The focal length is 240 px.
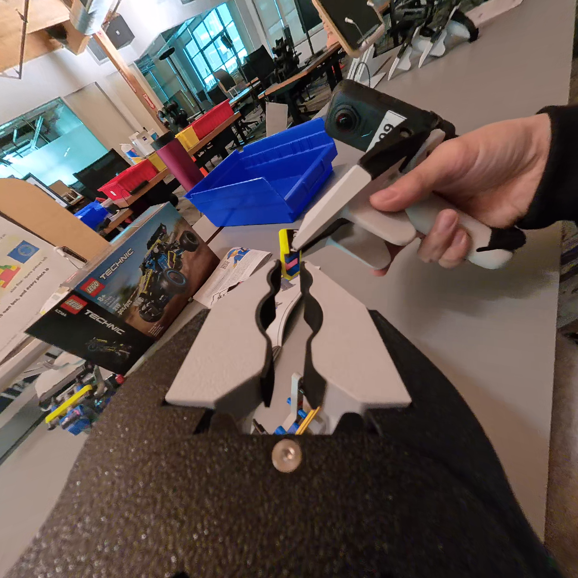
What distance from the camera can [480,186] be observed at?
0.539ft

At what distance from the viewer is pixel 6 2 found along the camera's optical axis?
359.7cm

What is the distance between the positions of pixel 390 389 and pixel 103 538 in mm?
66

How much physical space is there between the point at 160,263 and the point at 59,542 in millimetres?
407

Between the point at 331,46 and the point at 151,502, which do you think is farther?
the point at 331,46

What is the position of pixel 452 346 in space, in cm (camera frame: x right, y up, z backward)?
(13.8, -4.9, -20.6)

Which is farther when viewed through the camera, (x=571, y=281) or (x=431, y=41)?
(x=431, y=41)

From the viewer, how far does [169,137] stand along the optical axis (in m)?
0.546

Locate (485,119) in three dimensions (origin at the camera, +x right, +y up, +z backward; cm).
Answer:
(34.7, 30.0, -42.9)

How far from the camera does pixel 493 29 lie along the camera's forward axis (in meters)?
0.758

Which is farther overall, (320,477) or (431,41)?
(431,41)

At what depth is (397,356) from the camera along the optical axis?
77mm

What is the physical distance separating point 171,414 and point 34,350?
0.453 metres

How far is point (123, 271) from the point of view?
0.360m

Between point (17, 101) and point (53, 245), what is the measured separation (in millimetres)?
7399

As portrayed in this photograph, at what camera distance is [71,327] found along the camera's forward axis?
0.323 m

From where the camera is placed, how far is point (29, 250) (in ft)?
1.253

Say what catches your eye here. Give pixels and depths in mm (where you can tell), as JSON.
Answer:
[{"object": "set box", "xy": [141, 275], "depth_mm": 378}, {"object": "blue bin", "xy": [269, 184]}, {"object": "grey table", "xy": [438, 344], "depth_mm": 212}, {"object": "leaflet", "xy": [231, 275], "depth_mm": 431}]
